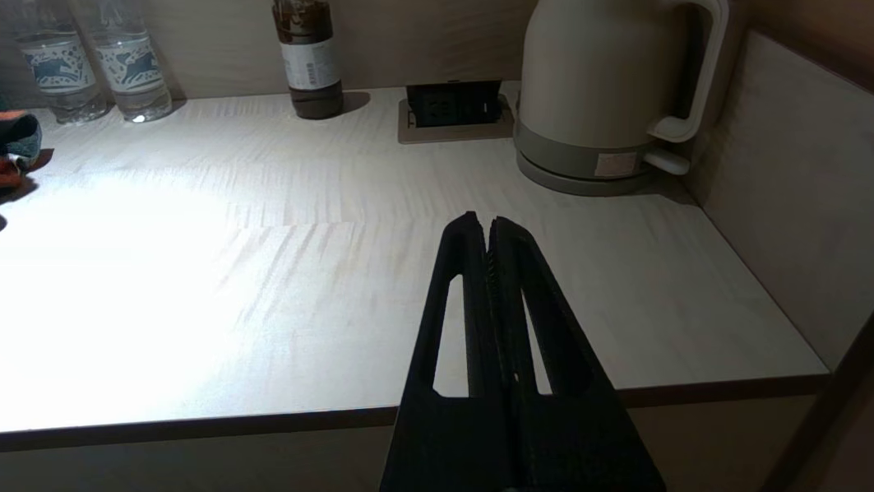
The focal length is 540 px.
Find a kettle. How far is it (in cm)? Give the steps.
Pixel: (605, 42)
Endpoints: (523, 64), (722, 87)
Span in pixels = √((722 - 523)² + (87 - 64)²) = 200 px
Actual span ≈ 16.9 cm
Depth = focal length × actual span / span in pixels = 540 × 16.9 / 200 = 45.6 cm
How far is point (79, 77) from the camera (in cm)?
65.0
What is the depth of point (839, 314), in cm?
32.7
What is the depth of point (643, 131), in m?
0.457
